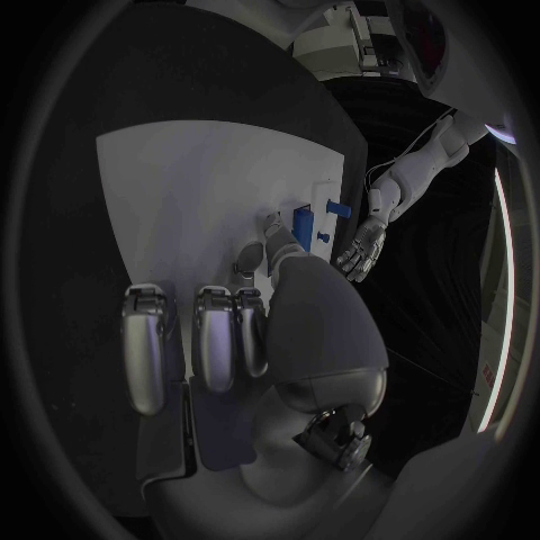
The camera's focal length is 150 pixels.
**What is the distance between the surface at <232, 180> and the surface at <161, 233>, measured point to point in cm? Answer in JSON.**
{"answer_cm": 6.5}

**What's the depth of the surface at <232, 180> in this frame in cm? Answer in JSON.**
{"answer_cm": 11.6}

**What's farther from the viewpoint: the surface at <272, 123> or the surface at <188, 178>? Answer in JSON.**
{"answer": "surface at <272, 123>"}

**Give an estimate of the distance between the surface at <330, 162> and the surface at <178, 295>. Answer in cm. Answer in JSON.**
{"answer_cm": 29.2}

**The surface at <161, 233> closer than 6 cm to the lens? Answer in JSON.**
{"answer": false}

**Which lies at a shorter distance from the camera: the surface at <330, 162> or the surface at <176, 212>? Answer in JSON.**
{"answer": "surface at <176, 212>"}

**Where along the depth axis is the surface at <178, 295>, counting from the camera in cm? Answer in JSON.**
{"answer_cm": 10.7}

**Measure how far the surface at <272, 123> and the surface at <176, 212> are from each other. Answer in cm. Answer in JSON.**
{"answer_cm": 11.8}

